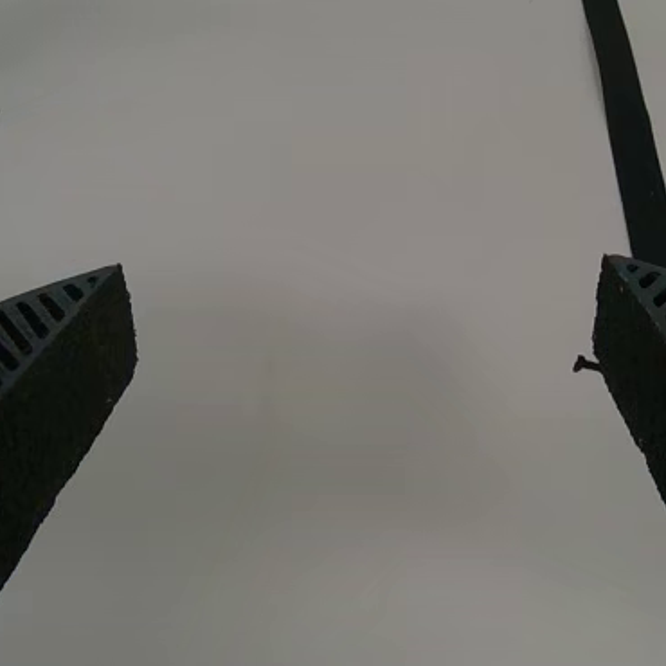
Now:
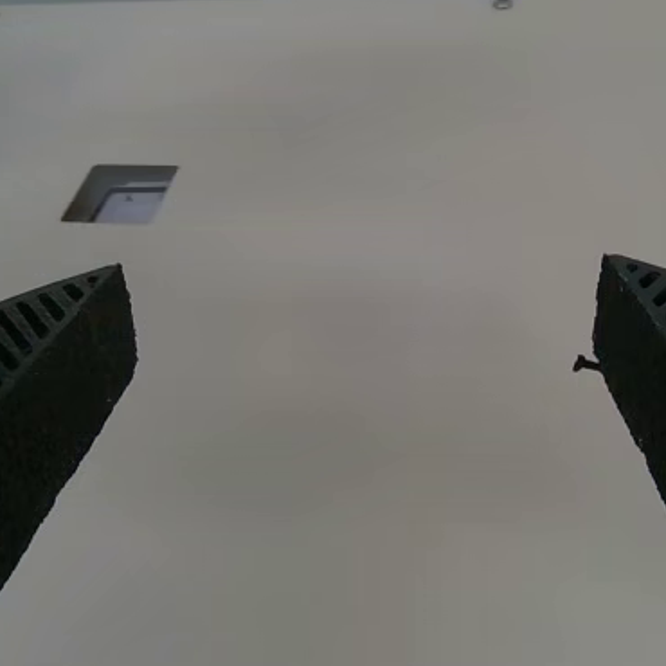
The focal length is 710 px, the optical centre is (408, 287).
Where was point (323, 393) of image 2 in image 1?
[156, 333]
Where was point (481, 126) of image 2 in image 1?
[323, 73]
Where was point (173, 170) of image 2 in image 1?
out of view
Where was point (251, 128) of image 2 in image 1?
[81, 74]
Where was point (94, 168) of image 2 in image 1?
out of view
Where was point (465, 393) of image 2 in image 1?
[303, 325]
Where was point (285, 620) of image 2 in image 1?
[113, 559]
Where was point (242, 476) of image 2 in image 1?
hidden
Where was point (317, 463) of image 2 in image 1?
[150, 402]
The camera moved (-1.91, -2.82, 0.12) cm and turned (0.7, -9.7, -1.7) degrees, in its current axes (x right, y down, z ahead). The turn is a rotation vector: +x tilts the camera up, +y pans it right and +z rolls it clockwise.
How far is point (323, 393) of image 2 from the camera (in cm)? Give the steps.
Same point in image 1: (156, 333)
Lens distortion: small
Corrected for the turn = (156, 333) rotated by (-0.7, 9.7, 1.7) degrees = (283, 334)
Disparity in y = 334 - 393 = -59 px
Pixels from centre = 334 - 287 = 47 px
Depth = (focal length * move down - pixels from centre * move ahead) / disparity = (710 * (-2.82) - 47 * 0.12) / (-59) = (-2002.2 - 5.64) / (-59) = -2007.84 / (-59) = 34.0 cm
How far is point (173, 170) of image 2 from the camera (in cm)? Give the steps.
Same point in image 1: out of view, so can't triangulate
Depth ~ 45.2 cm
